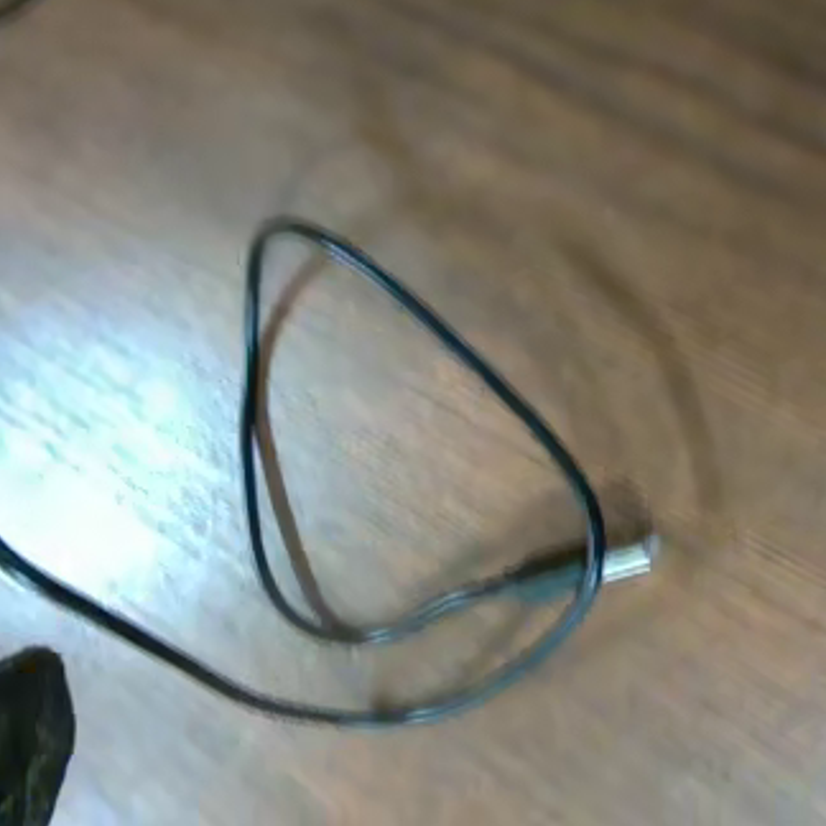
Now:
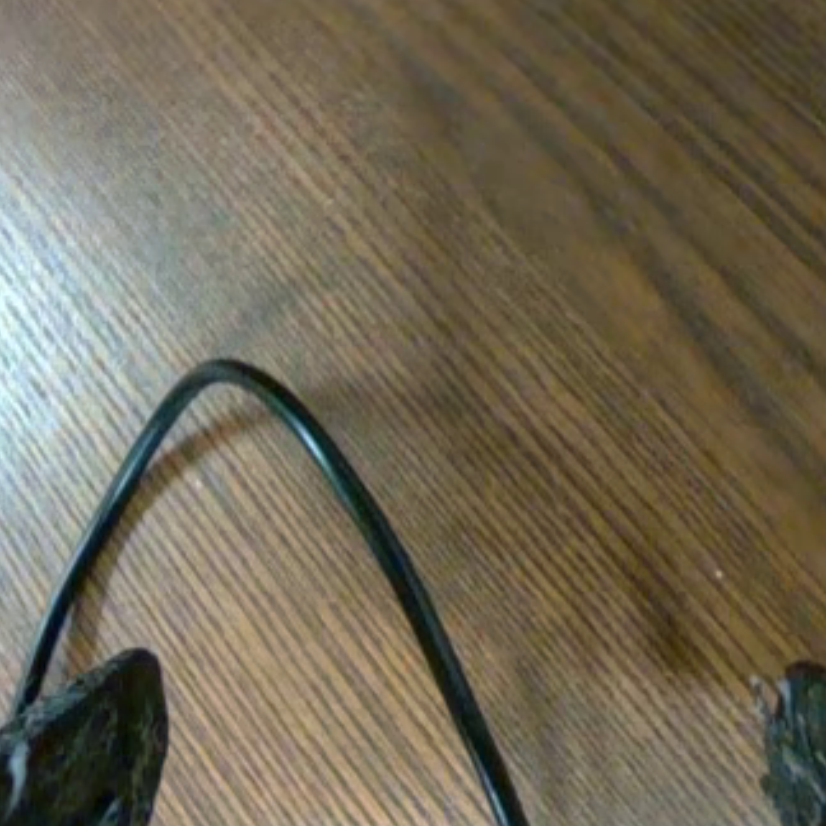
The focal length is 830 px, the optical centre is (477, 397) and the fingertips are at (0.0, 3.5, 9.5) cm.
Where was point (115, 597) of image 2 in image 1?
[275, 417]
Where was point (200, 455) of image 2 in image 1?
[288, 311]
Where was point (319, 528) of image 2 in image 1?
[374, 319]
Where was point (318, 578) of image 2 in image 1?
[385, 349]
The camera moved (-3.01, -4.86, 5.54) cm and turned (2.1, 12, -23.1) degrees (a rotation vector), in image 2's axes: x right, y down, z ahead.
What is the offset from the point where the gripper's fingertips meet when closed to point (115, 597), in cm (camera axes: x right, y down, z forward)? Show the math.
Match in image 1: (275, 417)
Lens distortion: small
Corrected for the turn = (275, 417) rotated by (-2.1, -12, 23.1) degrees = (86, 326)
Parallax in y = 326 - 597 = -271 px
Pixels from centre = 326 - 397 = -71 px
Depth = (focal length * move down - pixels from centre * move ahead) / parallax = (830 * (-4.86) - (-71) * 5.54) / (-271) = (-4033.8 - (-393.34)) / (-271) = -3640.46 / (-271) = 13.4 cm
Right of the camera = (x - centre x) * depth / focal length = (115 - 477) * 13.4 / 830 = -5.8 cm
Down from the camera = (y - centre y) * depth / focal length = (597 - 397) * 13.4 / 830 = 3.2 cm
From the fingertips = (right, down, depth) - fingertips = (-5.8, 3.2, 13.4) - (0.0, 3.5, 9.5) = (-5.8, -0.3, 3.9) cm
Between the fingers? no
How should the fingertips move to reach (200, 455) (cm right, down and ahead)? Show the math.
Match in image 1: (288, 311)
Lens distortion: small
Corrected for the turn = (288, 311) rotated by (-2.1, -12, 23.1) degrees = (147, 229)
Parallax in y = 229 - 455 = -226 px
Pixels from centre = 229 - 397 = -168 px
Depth = (focal length * move down - pixels from centre * move ahead) / parallax = (830 * (-4.86) - (-168) * 5.54) / (-226) = (-4033.8 - (-930.72)) / (-226) = -3103.08 / (-226) = 13.7 cm
Right of the camera = (x - centre x) * depth / focal length = (200 - 477) * 13.7 / 830 = -4.6 cm
Down from the camera = (y - centre y) * depth / focal length = (455 - 397) * 13.7 / 830 = 1.0 cm
From the fingertips = (right, down, depth) - fingertips = (-4.6, 1.0, 13.7) - (0.0, 3.5, 9.5) = (-4.6, -2.5, 4.2) cm
Between the fingers? no
